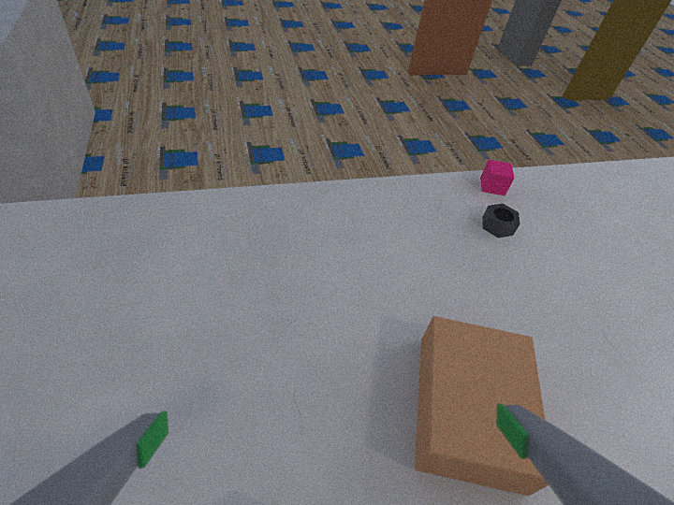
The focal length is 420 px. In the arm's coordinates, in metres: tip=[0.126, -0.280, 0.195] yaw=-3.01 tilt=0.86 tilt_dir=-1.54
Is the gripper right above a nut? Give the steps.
Nut: at (498, 225)
Spot straight below the gripper: (313, 491)
Offset right in the image ≈ 0.147 m
Offset up in the image ≈ 0.188 m
Image right, in the arm's axes = (cos(yaw), sin(yaw)) = (cos(-3.01), sin(-3.01)) = (-0.991, -0.131)
Image up, in the arm's axes = (-sin(yaw), cos(yaw)) = (0.131, -0.991)
Move = offset right · image right + offset up · image up = 0.147 · (-0.991, -0.131) + 0.188 · (0.131, -0.991) = (-0.121, -0.206) m
Goal = tip + move = (0.126, -0.280) + (-0.121, -0.206) = (0.005, -0.486) m
Distance to move = √((-0.121)² + (-0.206)²) = 0.239 m
Lined up (within 0.02 m)? 0.239 ≥ 0.02, so no
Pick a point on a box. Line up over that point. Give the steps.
Box: at (468, 404)
Spot straight below the gripper: (313, 491)
Offset right in the image ≈ 0.078 m
Offset up in the image ≈ 0.033 m
Image right, in the arm's axes = (cos(yaw), sin(yaw)) = (cos(-3.01), sin(-3.01)) = (-0.991, -0.131)
Image up, in the arm's axes = (-sin(yaw), cos(yaw)) = (0.131, -0.991)
Move = offset right · image right + offset up · image up = 0.078 · (-0.991, -0.131) + 0.033 · (0.131, -0.991) = (-0.073, -0.043) m
Goal = tip + move = (0.126, -0.280) + (-0.073, -0.043) = (0.053, -0.323) m
Distance to move = √((-0.073)² + (-0.043)²) = 0.085 m
Lined up before moving (within 0.02 m)? 0.085 ≥ 0.02, so no
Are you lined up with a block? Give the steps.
Block: at (497, 178)
Spot straight below the gripper: (313, 491)
Offset right in the image ≈ 0.159 m
Offset up in the image ≈ 0.242 m
Image right, in the arm's axes = (cos(yaw), sin(yaw)) = (cos(-3.01), sin(-3.01)) = (-0.991, -0.131)
Image up, in the arm's axes = (-sin(yaw), cos(yaw)) = (0.131, -0.991)
Move = offset right · image right + offset up · image up = 0.159 · (-0.991, -0.131) + 0.242 · (0.131, -0.991) = (-0.126, -0.261) m
Goal = tip + move = (0.126, -0.280) + (-0.126, -0.261) = (0.000, -0.541) m
Distance to move = √((-0.126)² + (-0.261)²) = 0.290 m
Lined up (within 0.02 m)? 0.290 ≥ 0.02, so no
